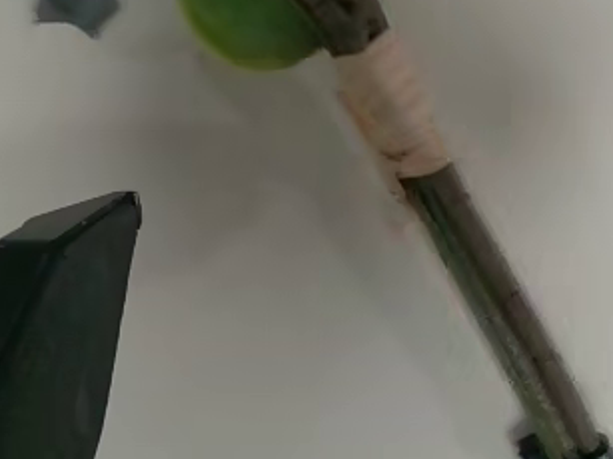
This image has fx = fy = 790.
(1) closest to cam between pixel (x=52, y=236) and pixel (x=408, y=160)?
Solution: pixel (x=52, y=236)
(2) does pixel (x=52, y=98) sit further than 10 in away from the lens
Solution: nope
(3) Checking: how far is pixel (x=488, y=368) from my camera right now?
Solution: 6.1 in
